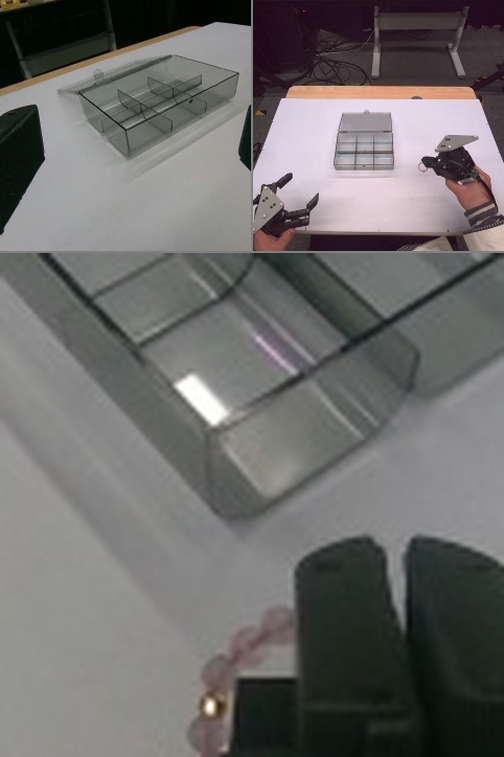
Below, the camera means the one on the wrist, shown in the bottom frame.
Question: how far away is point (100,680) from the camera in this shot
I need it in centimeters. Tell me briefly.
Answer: Looks like 22.4 cm.

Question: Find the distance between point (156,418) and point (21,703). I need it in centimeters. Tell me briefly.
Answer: They're about 7.0 cm apart.

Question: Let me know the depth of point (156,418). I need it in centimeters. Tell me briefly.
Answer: Around 23.4 cm.

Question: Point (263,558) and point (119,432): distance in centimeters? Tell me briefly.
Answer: Roughly 5.1 cm.

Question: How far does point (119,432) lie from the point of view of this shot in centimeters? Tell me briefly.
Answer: Looks like 26.0 cm.

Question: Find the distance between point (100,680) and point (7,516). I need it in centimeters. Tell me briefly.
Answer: About 4.9 cm apart.

